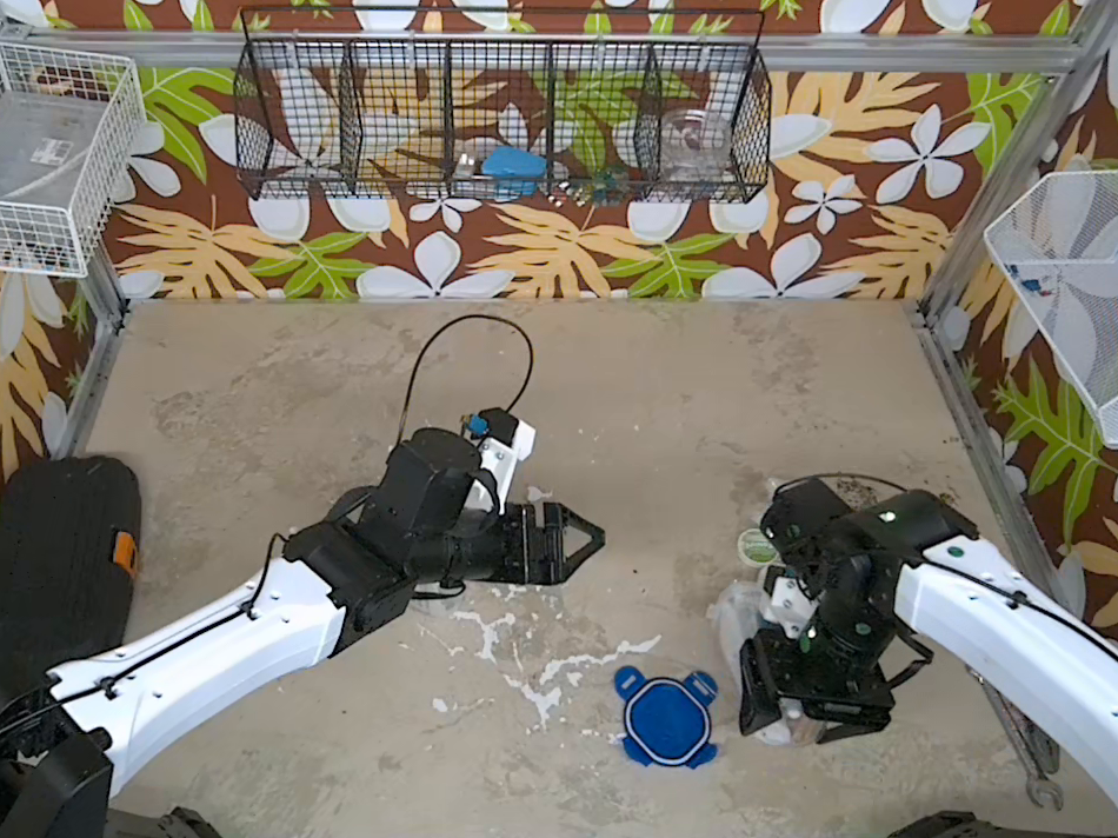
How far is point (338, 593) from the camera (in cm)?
57.4
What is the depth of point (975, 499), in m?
1.045
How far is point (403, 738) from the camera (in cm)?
85.9
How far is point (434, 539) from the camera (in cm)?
67.0
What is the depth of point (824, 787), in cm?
83.1
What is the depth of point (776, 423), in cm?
110.4
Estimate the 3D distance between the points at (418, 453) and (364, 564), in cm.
8.7
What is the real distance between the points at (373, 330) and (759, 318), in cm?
54.7
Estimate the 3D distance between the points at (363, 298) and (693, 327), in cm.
48.1
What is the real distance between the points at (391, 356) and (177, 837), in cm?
67.4
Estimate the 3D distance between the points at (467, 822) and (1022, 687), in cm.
50.7
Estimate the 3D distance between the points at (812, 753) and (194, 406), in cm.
82.1
